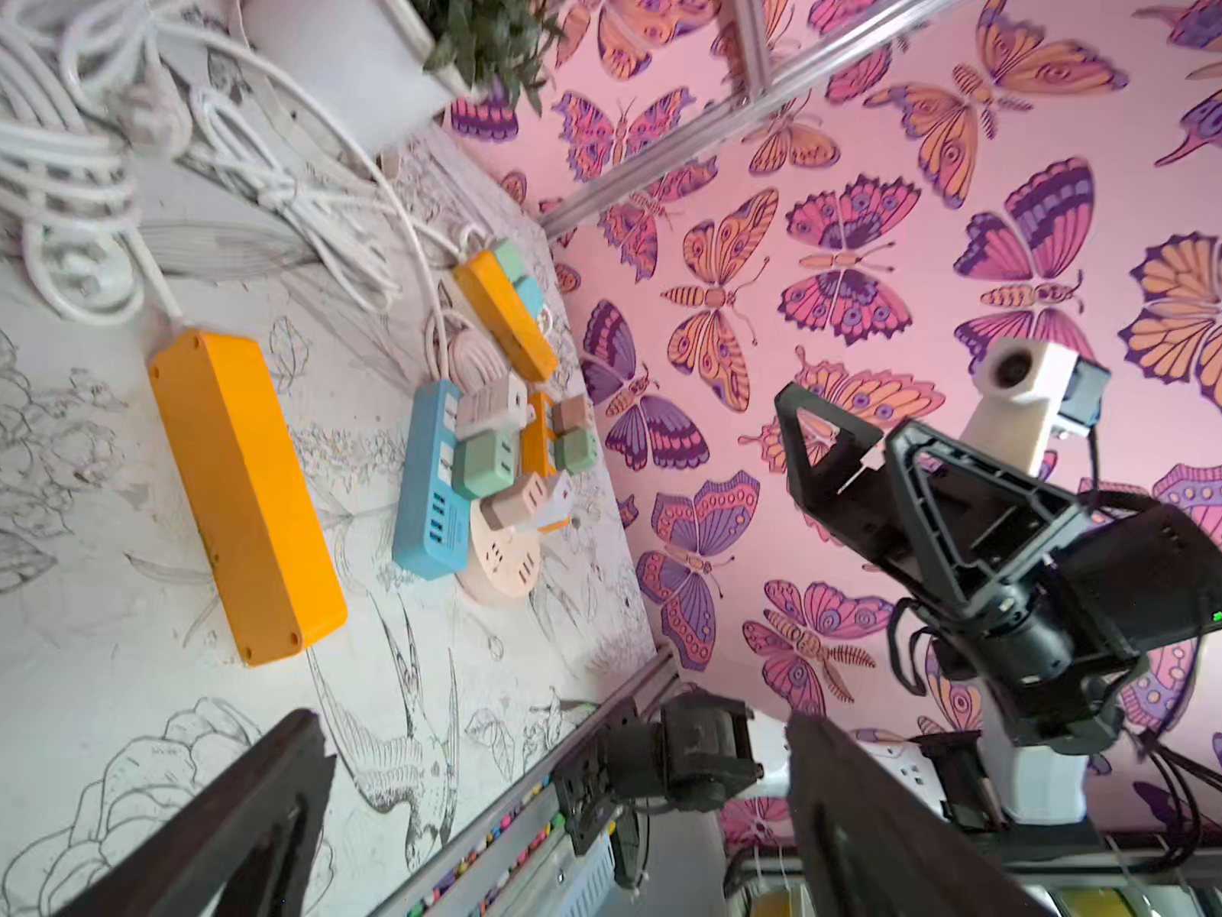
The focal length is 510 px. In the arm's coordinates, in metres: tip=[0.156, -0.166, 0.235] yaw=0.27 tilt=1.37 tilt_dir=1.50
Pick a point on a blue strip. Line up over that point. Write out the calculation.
Blue strip: at (427, 510)
Going straight down, the gripper lands at: (23, 828)
Gap right in the image ≈ 0.125 m
Gap up in the image ≈ 0.190 m
Image right, in the arm's axes = (cos(yaw), sin(yaw)) = (cos(0.27), sin(0.27)) = (0.964, 0.267)
Image up, in the arm's axes = (-sin(yaw), cos(yaw)) = (-0.267, 0.964)
Move = gap right · image right + gap up · image up = 0.125 · (0.964, 0.267) + 0.190 · (-0.267, 0.964) = (0.070, 0.217) m
Target = tip + move = (0.156, -0.166) + (0.070, 0.217) = (0.226, 0.051) m
Distance to move = √(0.070² + 0.217²) = 0.228 m
Lined up before moving (within 0.02 m)? 0.228 ≥ 0.02, so no
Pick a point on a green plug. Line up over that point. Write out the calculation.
Green plug: at (488, 464)
Going straight down, the gripper lands at: (23, 828)
Gap right in the image ≈ 0.145 m
Gap up in the image ≈ 0.229 m
Image right, in the arm's axes = (cos(yaw), sin(yaw)) = (cos(0.27), sin(0.27)) = (0.964, 0.267)
Image up, in the arm's axes = (-sin(yaw), cos(yaw)) = (-0.267, 0.964)
Move = gap right · image right + gap up · image up = 0.145 · (0.964, 0.267) + 0.229 · (-0.267, 0.964) = (0.079, 0.259) m
Target = tip + move = (0.156, -0.166) + (0.079, 0.259) = (0.235, 0.093) m
Distance to move = √(0.079² + 0.259²) = 0.271 m
Lined up before moving (within 0.02 m)? 0.271 ≥ 0.02, so no
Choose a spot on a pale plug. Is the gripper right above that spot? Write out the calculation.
Pale plug: at (492, 406)
Going straight down, the gripper lands at: (23, 828)
Gap right in the image ≈ 0.137 m
Gap up in the image ≈ 0.278 m
Image right, in the arm's axes = (cos(yaw), sin(yaw)) = (cos(0.27), sin(0.27)) = (0.964, 0.267)
Image up, in the arm's axes = (-sin(yaw), cos(yaw)) = (-0.267, 0.964)
Move = gap right · image right + gap up · image up = 0.137 · (0.964, 0.267) + 0.278 · (-0.267, 0.964) = (0.058, 0.305) m
Target = tip + move = (0.156, -0.166) + (0.058, 0.305) = (0.214, 0.139) m
Distance to move = √(0.058² + 0.305²) = 0.310 m
Lined up (within 0.02 m)? 0.310 ≥ 0.02, so no
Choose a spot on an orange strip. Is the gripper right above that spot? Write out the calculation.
Orange strip: at (244, 490)
Going straight down, the gripper lands at: (23, 828)
Gap right in the image ≈ 0.003 m
Gap up in the image ≈ 0.126 m
Image right, in the arm's axes = (cos(yaw), sin(yaw)) = (cos(0.27), sin(0.27)) = (0.964, 0.267)
Image up, in the arm's axes = (-sin(yaw), cos(yaw)) = (-0.267, 0.964)
Move = gap right · image right + gap up · image up = 0.003 · (0.964, 0.267) + 0.126 · (-0.267, 0.964) = (-0.031, 0.122) m
Target = tip + move = (0.156, -0.166) + (-0.031, 0.122) = (0.125, -0.044) m
Distance to move = √((-0.031)² + 0.122²) = 0.126 m
Lined up (within 0.02 m)? 0.126 ≥ 0.02, so no
